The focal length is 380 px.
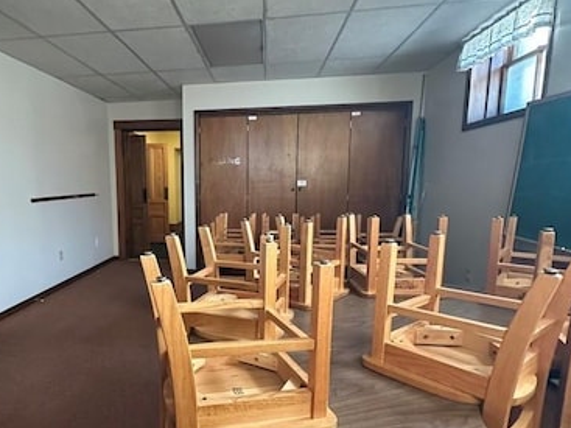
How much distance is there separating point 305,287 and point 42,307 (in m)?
2.99

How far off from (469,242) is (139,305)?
3117mm

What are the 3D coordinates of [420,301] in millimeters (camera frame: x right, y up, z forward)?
(449, -321, 1467)

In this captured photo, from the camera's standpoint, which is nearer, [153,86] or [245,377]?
[245,377]

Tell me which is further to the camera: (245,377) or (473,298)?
(473,298)

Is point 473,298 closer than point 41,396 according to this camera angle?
Yes

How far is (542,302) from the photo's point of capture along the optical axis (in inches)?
40.7

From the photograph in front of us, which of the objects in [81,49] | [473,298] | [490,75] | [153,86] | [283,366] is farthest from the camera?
[153,86]

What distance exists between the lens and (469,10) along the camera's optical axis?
3.18m

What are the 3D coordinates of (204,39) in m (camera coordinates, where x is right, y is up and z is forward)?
(-0.74, 1.47, 3.24)

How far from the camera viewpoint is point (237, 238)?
3461 millimetres

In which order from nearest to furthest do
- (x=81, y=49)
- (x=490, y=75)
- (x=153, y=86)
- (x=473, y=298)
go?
1. (x=473, y=298)
2. (x=81, y=49)
3. (x=490, y=75)
4. (x=153, y=86)

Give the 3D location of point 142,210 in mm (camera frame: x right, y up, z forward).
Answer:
(-2395, 43, 5800)

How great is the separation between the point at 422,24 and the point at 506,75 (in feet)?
2.48

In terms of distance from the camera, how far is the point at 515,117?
10.7ft

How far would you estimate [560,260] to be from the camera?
2421 mm

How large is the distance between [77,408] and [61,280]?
2642 millimetres

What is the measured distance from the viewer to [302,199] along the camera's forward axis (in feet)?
16.6

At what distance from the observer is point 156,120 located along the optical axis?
213 inches

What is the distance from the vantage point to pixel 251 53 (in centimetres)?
371

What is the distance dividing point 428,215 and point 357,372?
12.6 ft

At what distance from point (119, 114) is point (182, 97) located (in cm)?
128

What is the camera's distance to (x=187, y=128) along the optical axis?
190 inches
